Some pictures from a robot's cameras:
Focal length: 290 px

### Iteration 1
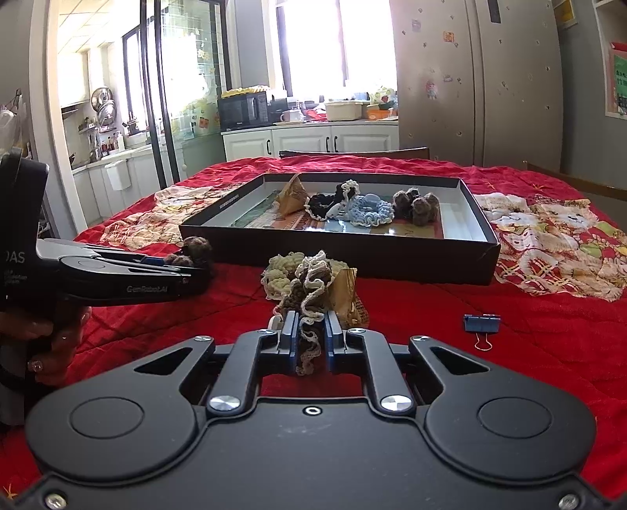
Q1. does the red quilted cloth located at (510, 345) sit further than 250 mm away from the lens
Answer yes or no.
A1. No


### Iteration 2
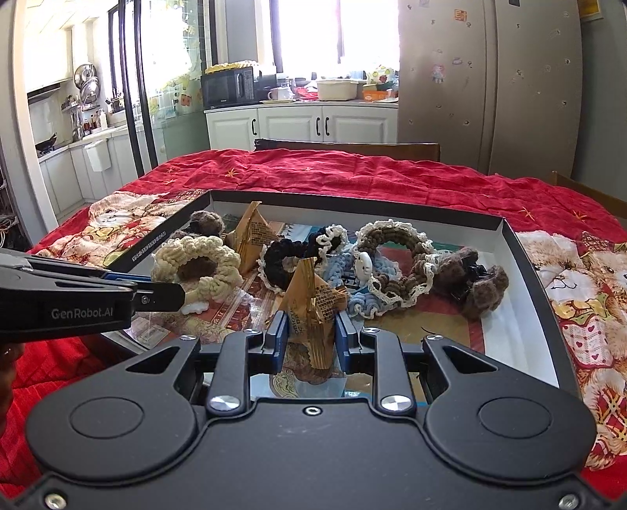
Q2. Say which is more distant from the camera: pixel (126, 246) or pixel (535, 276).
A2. Pixel (126, 246)

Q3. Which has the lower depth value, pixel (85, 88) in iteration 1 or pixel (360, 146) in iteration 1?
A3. Pixel (360, 146) in iteration 1

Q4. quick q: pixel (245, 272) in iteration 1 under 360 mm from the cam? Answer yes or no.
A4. Yes

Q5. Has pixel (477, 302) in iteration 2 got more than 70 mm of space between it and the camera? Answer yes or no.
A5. Yes

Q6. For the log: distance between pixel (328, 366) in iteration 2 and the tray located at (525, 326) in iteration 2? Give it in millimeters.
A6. Approx. 139 mm

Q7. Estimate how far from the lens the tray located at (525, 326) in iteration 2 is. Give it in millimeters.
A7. Approx. 156 mm

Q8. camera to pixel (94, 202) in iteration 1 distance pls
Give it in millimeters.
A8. Approx. 2937 mm

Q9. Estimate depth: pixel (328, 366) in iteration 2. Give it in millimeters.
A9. Approx. 144 mm

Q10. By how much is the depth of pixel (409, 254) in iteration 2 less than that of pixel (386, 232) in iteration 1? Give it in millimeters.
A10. 93 mm

